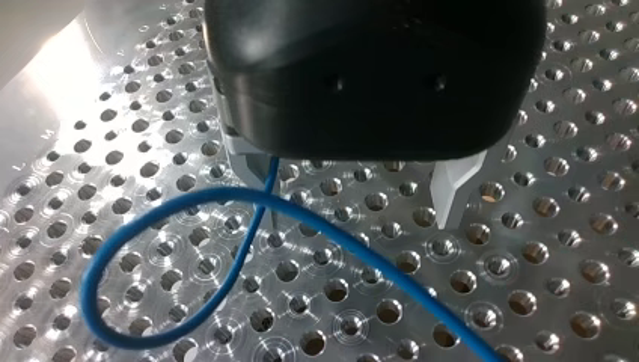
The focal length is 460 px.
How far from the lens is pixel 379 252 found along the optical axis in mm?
172

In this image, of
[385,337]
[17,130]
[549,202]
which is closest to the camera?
[385,337]

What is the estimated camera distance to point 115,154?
0.701ft

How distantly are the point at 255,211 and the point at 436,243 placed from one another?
0.227 feet

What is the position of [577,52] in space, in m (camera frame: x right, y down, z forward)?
(0.118, -0.066, 0.213)

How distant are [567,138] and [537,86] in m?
0.030

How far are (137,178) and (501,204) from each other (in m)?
0.154

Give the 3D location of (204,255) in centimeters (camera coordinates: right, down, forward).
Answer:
(-4.7, 2.4, 18.0)

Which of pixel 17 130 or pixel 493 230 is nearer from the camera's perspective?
pixel 493 230

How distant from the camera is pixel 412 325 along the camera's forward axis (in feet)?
0.515

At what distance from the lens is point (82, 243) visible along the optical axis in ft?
0.624

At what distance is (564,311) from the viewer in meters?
0.154

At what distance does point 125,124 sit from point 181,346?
116 mm

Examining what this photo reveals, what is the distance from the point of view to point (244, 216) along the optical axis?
0.187 metres

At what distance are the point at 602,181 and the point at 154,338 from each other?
177 millimetres

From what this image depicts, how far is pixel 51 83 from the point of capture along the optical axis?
0.245 m

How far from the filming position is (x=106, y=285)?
0.585ft

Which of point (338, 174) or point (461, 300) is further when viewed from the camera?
point (338, 174)

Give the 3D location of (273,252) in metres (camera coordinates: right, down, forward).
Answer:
(-0.020, 0.022, 0.177)

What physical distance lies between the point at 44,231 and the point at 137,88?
0.277ft

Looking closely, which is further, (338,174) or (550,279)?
(338,174)

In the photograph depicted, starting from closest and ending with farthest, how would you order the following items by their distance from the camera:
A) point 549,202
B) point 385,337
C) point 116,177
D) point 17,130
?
point 385,337, point 549,202, point 116,177, point 17,130

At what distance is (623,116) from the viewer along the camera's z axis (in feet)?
0.629
